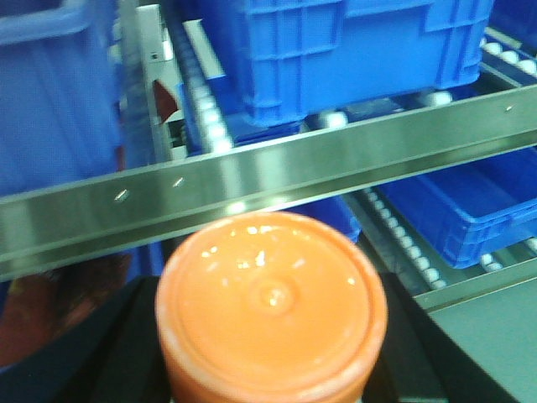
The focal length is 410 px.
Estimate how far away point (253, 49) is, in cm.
46.8
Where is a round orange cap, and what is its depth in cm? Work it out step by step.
Position in the image: (270, 294)
Opposite edges: (155, 307), (387, 307)
Size in pixels = 387 − 155 = 232 px
True size ≈ 4.8 cm
Depth = focal length × true size / size in pixels = 410 × 4.8 / 232 = 8.5 cm
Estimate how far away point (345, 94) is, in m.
0.534
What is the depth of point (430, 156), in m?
0.522
